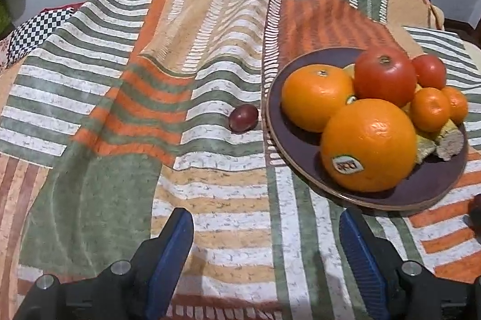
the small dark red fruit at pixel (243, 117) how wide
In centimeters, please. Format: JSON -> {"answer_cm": 2.4}
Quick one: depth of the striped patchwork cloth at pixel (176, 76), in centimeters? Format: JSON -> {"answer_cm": 27.7}
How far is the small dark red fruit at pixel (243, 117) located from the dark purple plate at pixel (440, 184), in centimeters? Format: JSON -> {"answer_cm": 17.0}
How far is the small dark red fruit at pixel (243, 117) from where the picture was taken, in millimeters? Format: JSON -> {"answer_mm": 225}
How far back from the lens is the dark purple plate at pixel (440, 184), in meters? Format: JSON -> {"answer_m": 0.192}
